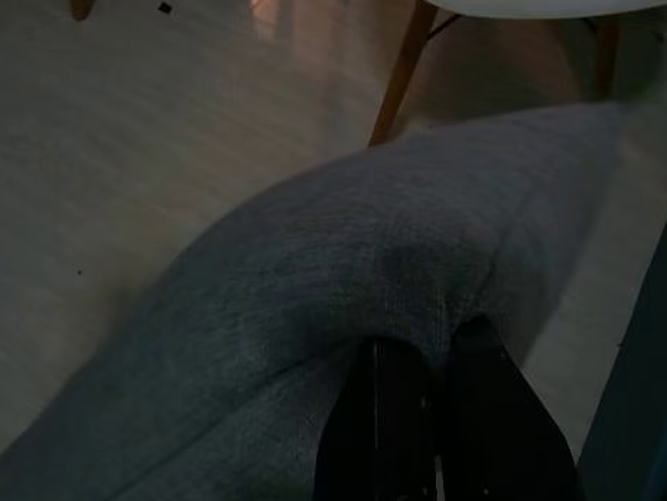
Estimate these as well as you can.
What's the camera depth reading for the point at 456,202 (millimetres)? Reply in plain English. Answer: The point at 456,202 has a depth from the camera of 99 mm.
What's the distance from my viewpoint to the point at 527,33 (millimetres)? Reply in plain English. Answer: From the lens, the point at 527,33 is about 932 mm away.
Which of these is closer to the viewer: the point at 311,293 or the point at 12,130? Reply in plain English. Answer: In the depth comparison of the point at 311,293 and the point at 12,130, the closer one is the point at 311,293.
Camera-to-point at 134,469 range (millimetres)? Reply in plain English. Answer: The estimated depth of the point at 134,469 from the camera is 123 mm.
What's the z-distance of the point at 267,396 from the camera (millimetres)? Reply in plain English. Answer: The camera depth at the point at 267,396 is 101 mm.
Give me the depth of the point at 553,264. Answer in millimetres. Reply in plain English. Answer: The distance between the lens and the point at 553,264 is 111 mm.
